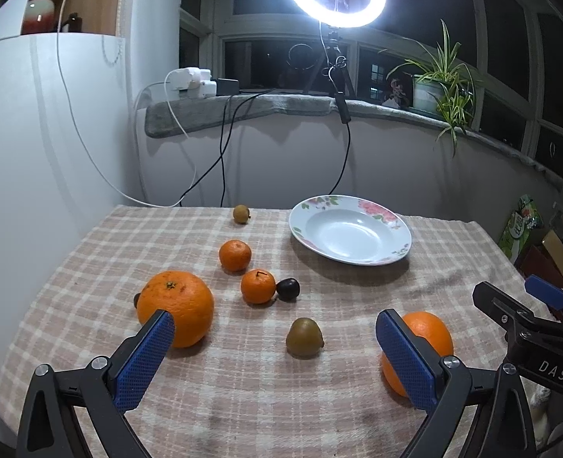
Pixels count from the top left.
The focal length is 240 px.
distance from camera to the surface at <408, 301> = 25 cm
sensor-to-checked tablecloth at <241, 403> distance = 15 cm
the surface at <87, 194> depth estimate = 35 cm
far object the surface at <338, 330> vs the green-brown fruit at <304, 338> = The surface at <338, 330>
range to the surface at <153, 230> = 36 cm
